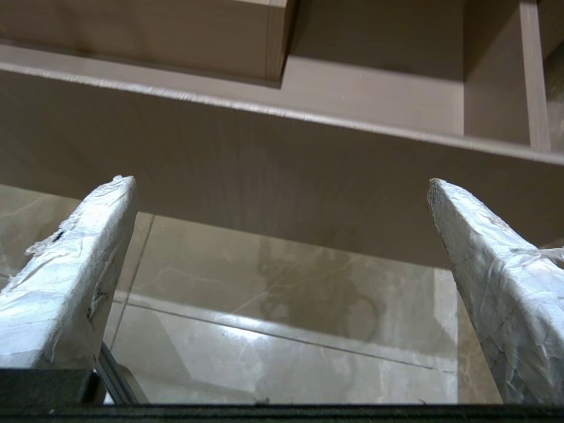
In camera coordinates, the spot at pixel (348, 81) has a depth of 51 cm.
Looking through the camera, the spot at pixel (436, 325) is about 65 cm away.
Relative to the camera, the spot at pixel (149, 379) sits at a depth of 58 cm.
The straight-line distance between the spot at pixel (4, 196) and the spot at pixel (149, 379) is 45 cm.
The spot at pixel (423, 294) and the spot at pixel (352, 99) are 37 cm apart.
